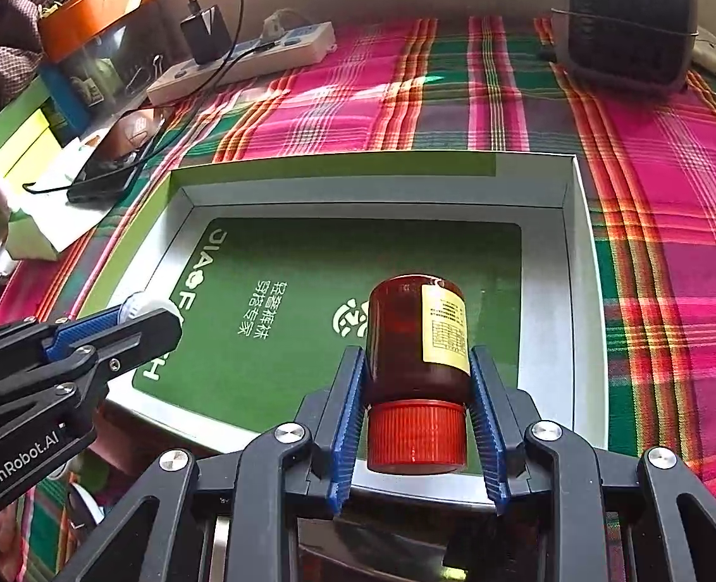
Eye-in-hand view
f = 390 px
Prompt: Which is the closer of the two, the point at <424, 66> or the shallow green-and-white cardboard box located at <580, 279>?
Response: shallow green-and-white cardboard box located at <580, 279>

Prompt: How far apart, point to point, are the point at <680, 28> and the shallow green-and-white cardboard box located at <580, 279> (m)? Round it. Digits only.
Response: 0.23

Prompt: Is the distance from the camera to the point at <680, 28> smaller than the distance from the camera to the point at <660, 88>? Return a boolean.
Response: True

